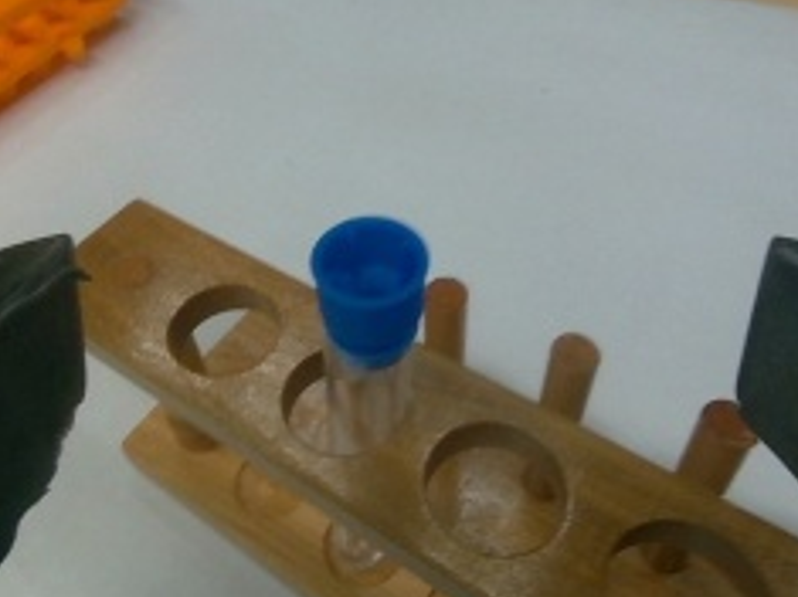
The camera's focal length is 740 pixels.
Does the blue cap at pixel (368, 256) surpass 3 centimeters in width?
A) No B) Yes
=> A
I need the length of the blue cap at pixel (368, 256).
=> 2.2 centimeters
